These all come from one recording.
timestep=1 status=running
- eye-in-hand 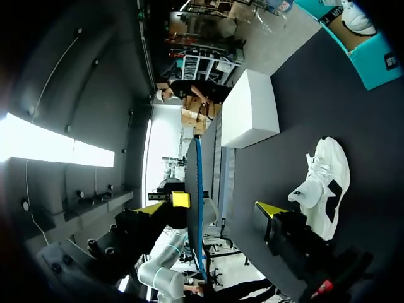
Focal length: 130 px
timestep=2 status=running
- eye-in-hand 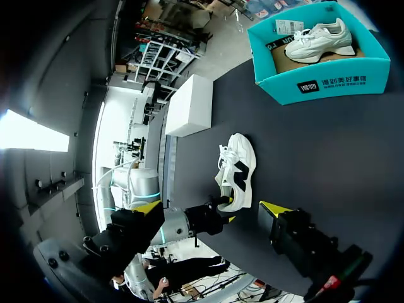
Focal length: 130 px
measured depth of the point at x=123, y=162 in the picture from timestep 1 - 4.02 meters.
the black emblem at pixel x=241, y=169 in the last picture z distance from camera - 0.45 meters.
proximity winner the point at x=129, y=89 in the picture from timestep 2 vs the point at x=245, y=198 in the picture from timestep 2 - The point at x=245, y=198 in the picture from timestep 2.
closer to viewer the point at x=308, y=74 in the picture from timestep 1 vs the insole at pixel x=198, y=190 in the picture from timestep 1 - The insole at pixel x=198, y=190 in the picture from timestep 1.
